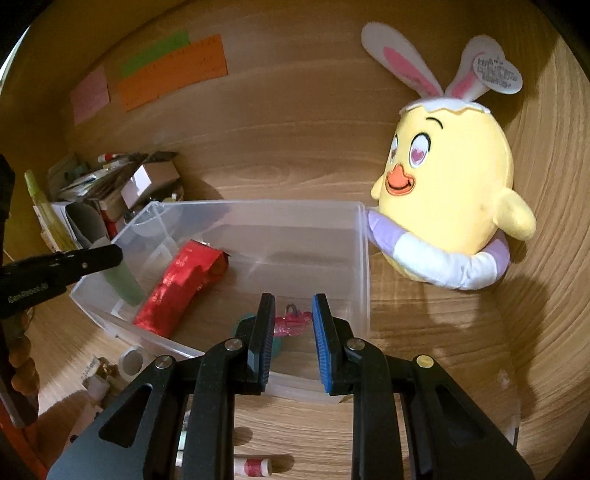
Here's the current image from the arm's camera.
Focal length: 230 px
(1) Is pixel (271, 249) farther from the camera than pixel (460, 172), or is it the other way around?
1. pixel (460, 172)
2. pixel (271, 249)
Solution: 2
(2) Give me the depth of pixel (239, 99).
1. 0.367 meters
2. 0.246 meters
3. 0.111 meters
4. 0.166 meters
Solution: 2
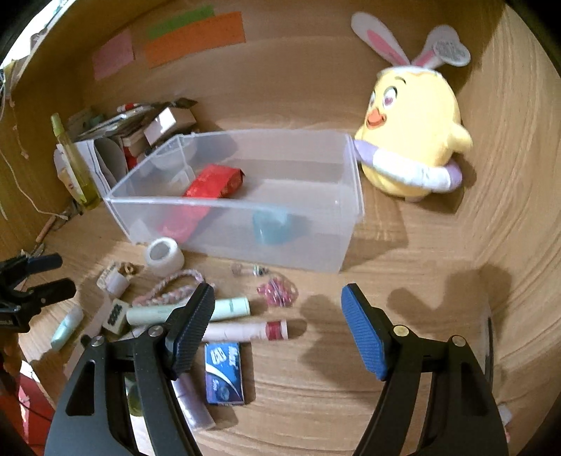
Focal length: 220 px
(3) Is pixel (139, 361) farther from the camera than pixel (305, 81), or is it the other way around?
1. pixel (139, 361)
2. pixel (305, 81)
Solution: 2
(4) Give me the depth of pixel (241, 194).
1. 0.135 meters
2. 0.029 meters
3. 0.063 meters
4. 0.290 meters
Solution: 4
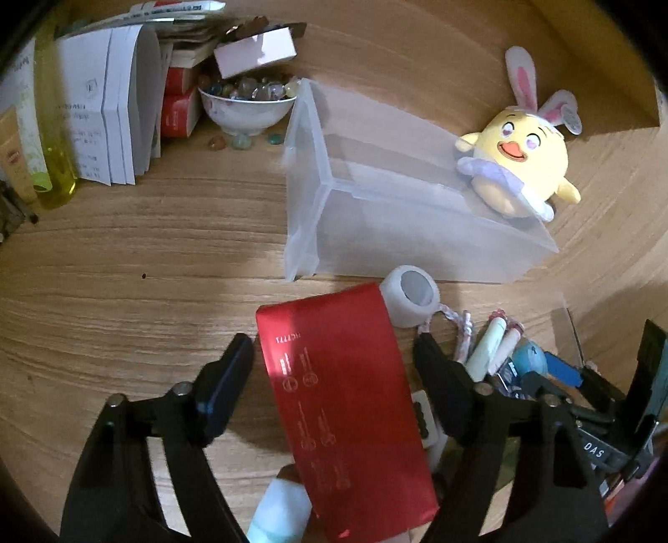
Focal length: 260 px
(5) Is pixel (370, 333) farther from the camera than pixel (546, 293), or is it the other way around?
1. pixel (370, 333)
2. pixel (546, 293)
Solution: 2
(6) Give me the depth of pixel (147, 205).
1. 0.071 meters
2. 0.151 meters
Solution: 2
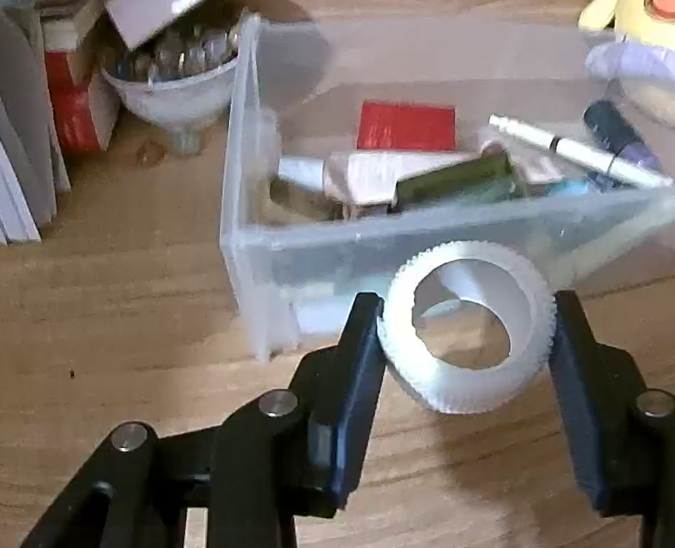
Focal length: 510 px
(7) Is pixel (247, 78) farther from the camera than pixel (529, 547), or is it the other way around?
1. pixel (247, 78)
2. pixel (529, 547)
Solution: 1
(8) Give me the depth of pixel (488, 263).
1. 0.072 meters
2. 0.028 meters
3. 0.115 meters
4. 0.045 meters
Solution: 3
